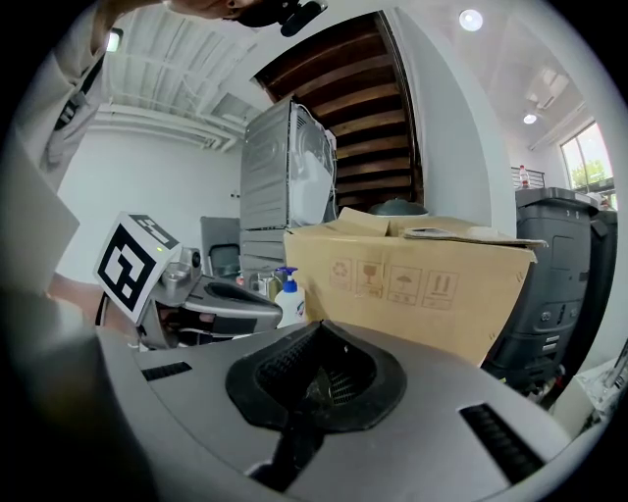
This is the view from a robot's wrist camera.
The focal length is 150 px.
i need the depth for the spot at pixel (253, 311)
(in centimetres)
13.2 centimetres.
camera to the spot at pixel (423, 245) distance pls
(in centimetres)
19.7 centimetres.
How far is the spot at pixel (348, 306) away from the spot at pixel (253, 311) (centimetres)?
21.9 centimetres.
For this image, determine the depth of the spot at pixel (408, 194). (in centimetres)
182.6 centimetres.
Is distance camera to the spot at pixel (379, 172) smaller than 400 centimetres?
Yep.
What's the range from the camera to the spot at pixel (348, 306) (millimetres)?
301 millimetres.
